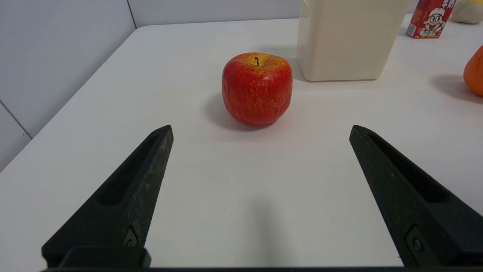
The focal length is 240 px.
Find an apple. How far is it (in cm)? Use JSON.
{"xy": [257, 88], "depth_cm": 22.6}
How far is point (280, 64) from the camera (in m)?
0.240
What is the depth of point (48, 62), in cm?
31.2
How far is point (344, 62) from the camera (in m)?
0.318
